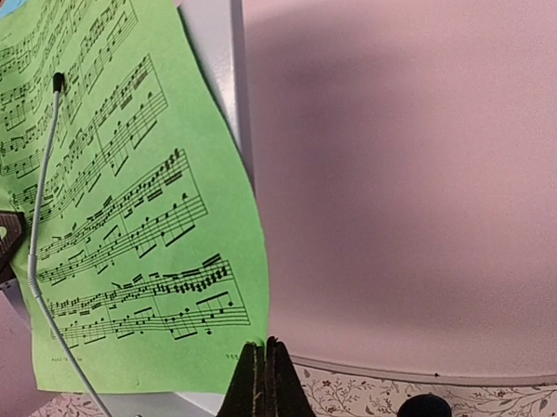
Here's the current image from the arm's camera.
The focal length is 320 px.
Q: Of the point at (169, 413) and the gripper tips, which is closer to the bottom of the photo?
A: The point at (169, 413)
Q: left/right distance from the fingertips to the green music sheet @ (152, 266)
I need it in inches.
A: Left: 1.7 inches
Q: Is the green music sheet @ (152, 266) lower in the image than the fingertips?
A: No
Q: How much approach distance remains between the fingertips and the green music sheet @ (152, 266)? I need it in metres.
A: 0.034 metres
